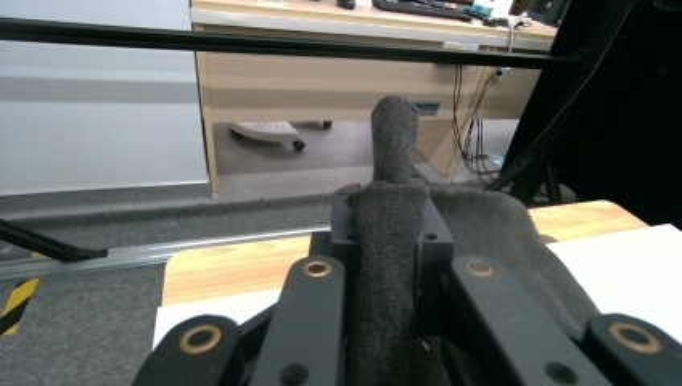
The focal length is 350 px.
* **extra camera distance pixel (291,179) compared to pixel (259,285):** 1228 millimetres.
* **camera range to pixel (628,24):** 1171 millimetres.
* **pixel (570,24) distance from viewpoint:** 1245 millimetres.
